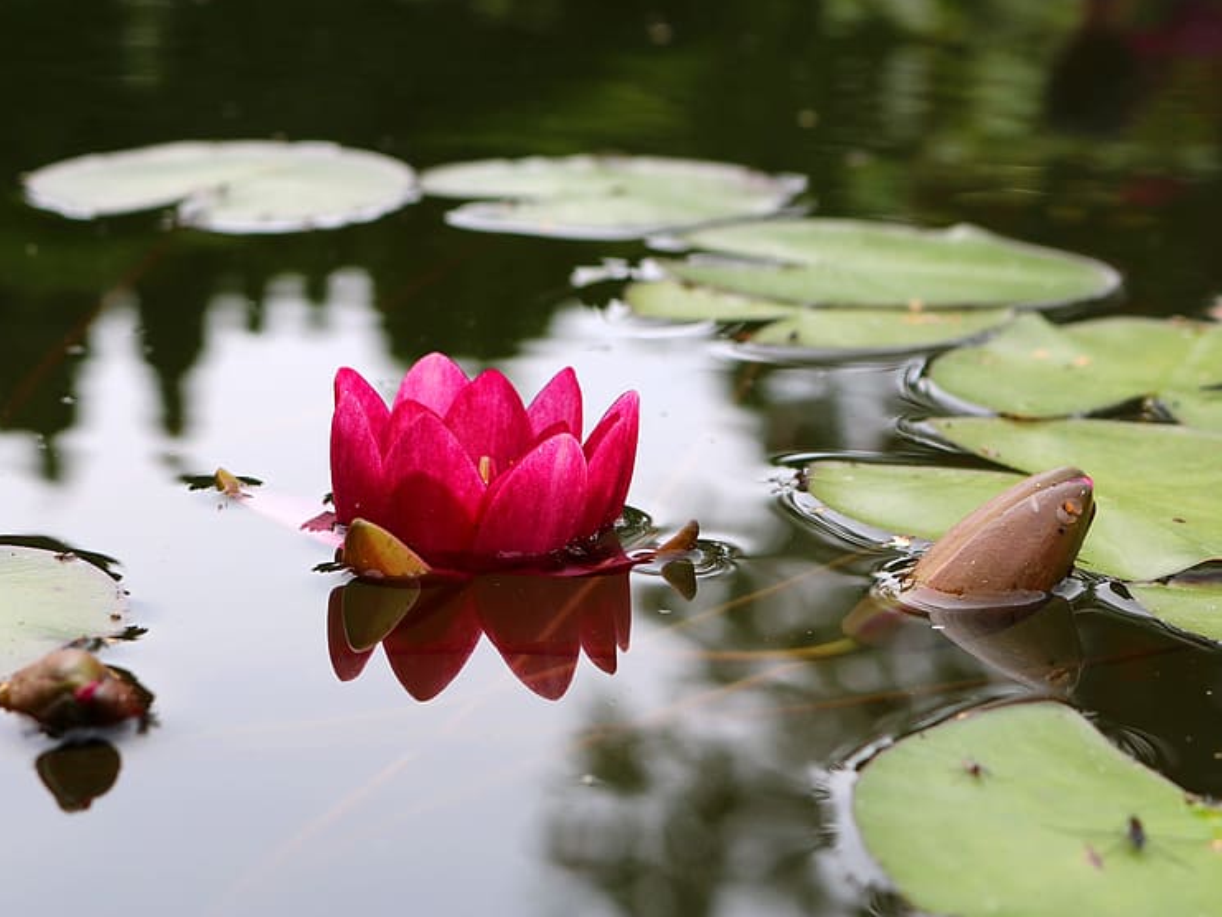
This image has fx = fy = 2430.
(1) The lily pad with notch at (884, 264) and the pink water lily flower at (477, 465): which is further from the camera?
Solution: the lily pad with notch
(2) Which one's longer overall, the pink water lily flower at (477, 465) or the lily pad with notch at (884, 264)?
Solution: the lily pad with notch
